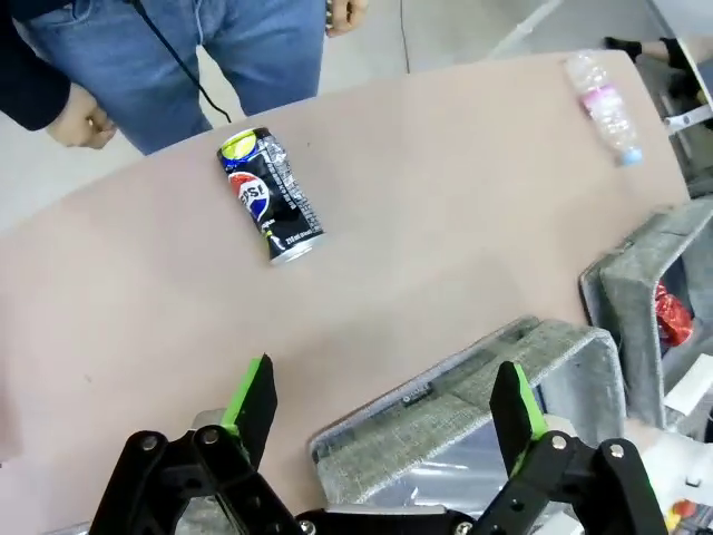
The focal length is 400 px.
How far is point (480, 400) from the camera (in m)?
0.297
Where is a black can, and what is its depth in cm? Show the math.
Location: (270, 195)
Opposite edges: (244, 206), (295, 181)
Apparent size = √((295 - 244)² + (206 - 181)²) = 57 px
True size ≈ 4.6 cm
Depth = focal length · true size / apparent size = 400 · 4.6 / 57 = 32.3 cm
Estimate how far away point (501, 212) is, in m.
0.417
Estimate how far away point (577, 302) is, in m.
0.436
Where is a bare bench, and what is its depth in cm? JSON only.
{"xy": [446, 223], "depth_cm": 40.0}
